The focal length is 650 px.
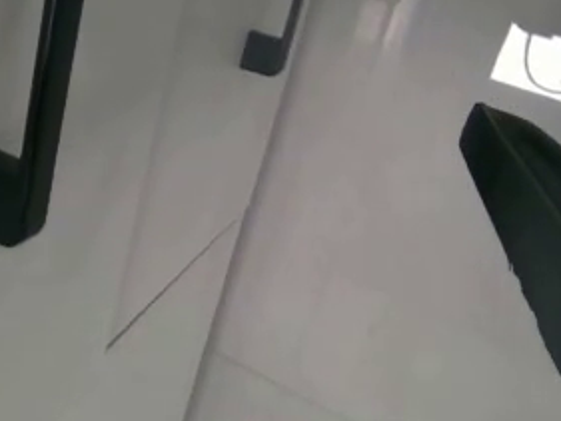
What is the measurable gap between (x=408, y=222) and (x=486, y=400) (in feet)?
0.603

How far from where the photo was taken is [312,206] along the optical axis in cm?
62.8

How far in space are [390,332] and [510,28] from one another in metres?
0.295

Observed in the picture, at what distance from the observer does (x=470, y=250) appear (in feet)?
1.964

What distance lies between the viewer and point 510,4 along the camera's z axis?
520 mm

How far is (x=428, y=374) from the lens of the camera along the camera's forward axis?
0.658 metres

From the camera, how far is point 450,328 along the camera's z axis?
2.075 feet

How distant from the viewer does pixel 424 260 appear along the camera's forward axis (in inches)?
24.25

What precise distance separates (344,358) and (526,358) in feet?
0.534

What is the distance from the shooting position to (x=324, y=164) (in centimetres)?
60.9

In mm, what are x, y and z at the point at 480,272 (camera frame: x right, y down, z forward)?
(171, 52, 604)

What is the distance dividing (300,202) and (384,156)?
0.299 feet

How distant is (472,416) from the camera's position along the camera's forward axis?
2.163 feet

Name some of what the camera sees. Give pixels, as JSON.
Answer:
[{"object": "black drawer handle", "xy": [64, 14]}]

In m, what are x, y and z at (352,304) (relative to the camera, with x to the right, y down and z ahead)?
(0.067, 0.089, 0.654)
